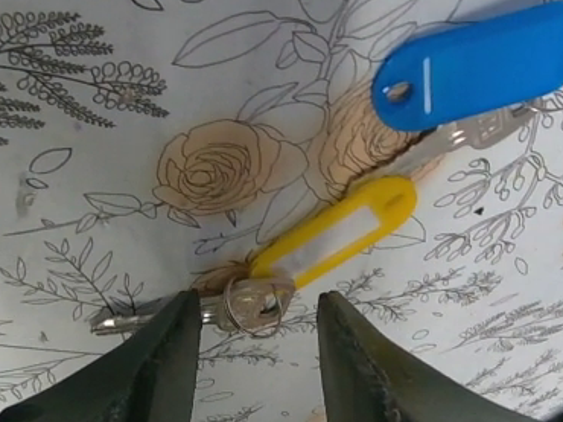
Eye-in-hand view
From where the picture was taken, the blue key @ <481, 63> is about 124 mm away.
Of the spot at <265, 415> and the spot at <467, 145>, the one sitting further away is the spot at <265, 415>.
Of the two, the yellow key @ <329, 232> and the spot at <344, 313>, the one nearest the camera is the spot at <344, 313>.
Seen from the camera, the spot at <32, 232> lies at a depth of 122 mm.
